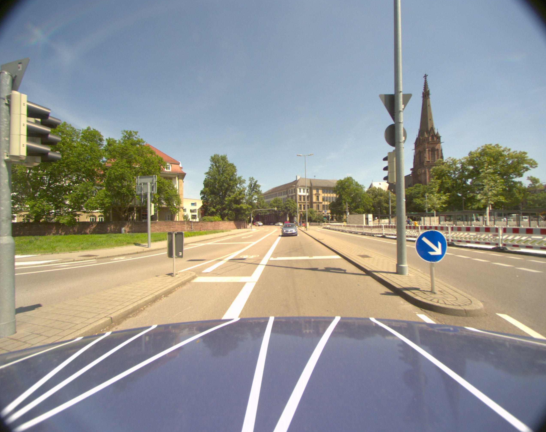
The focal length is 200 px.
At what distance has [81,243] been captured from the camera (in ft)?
50.9

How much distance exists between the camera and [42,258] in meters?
10.4

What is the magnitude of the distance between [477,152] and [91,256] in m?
76.6

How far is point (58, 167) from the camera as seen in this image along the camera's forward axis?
33.1 meters

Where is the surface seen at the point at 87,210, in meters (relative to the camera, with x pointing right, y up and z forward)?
(-29.69, 0.91, 31.25)

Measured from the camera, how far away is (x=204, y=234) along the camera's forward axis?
27.2 meters

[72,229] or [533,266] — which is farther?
[72,229]

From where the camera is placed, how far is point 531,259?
792 centimetres

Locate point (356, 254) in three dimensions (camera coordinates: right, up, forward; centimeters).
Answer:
(363, -165, 846)

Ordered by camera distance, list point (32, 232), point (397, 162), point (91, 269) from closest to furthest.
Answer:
point (397, 162) < point (91, 269) < point (32, 232)

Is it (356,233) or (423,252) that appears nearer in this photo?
(423,252)

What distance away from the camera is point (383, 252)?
9.27 metres

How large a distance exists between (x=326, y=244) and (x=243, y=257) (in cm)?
541

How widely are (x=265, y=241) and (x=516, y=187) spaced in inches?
2634

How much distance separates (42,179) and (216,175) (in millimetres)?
32926

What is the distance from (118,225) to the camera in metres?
35.8

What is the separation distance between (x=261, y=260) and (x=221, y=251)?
442cm

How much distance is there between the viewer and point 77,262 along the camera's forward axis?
31.3 feet

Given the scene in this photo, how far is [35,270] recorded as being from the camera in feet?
26.5

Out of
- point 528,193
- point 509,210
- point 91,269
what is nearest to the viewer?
point 91,269

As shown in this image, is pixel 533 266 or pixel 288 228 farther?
pixel 288 228

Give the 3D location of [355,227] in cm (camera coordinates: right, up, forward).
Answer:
(1041, -147, 2469)

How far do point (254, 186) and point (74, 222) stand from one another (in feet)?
131
